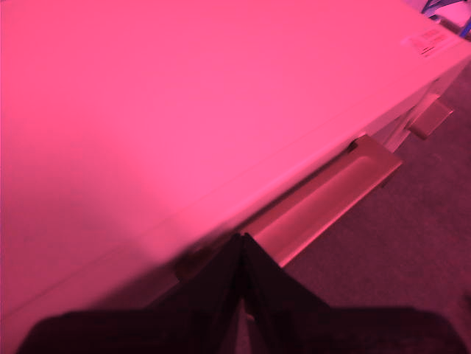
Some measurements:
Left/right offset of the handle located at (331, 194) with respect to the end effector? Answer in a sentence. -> The arm's lateral step to align the jaws with the handle located at (331, 194) is 4.4 centimeters to the right.
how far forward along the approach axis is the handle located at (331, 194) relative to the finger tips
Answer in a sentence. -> Along the tool axis, the handle located at (331, 194) sits beyond the tool tip by 4.8 centimeters.
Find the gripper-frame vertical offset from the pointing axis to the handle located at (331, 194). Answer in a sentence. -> The up/down offset of the handle located at (331, 194) from the tool axis, in the gripper's frame, is 0.5 centimeters up.
